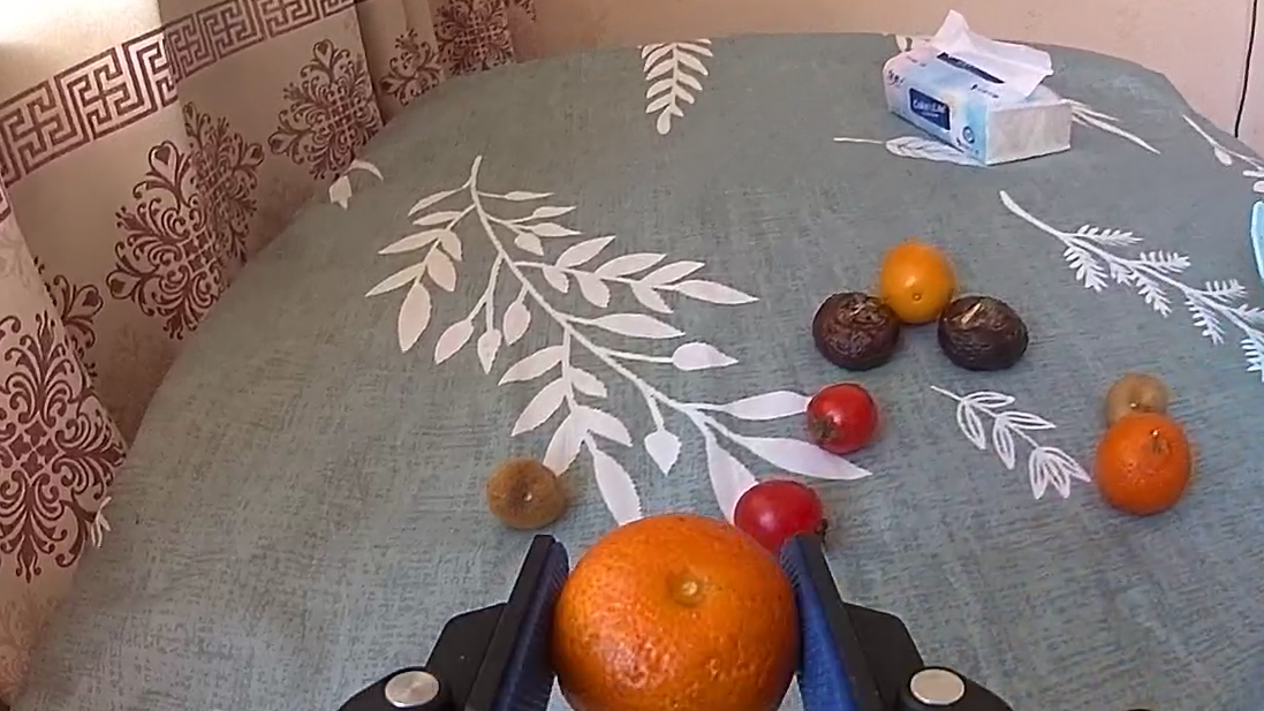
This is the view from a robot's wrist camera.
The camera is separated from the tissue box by 446 mm.
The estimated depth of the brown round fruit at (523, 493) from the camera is 239 mm.
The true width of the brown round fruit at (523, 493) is 27 mm.
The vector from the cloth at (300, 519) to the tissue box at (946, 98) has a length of 465 mm.
